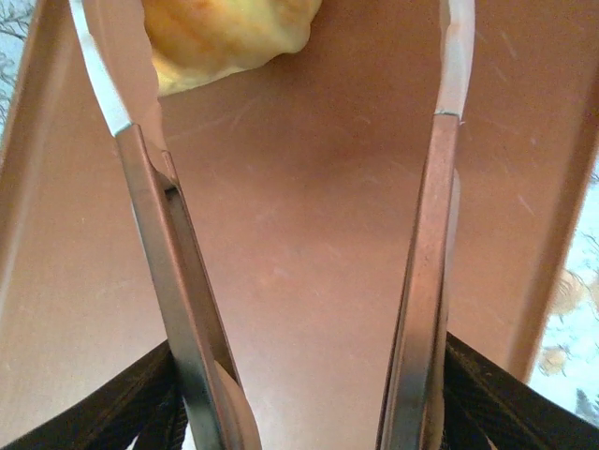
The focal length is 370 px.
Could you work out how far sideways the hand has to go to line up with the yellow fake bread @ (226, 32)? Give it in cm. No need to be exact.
left: 3
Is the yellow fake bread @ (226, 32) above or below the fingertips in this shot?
above
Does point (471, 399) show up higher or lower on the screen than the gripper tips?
lower
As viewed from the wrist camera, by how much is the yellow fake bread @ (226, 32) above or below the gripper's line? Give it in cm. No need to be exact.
up: 8
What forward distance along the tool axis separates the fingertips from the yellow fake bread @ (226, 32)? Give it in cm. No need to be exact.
9
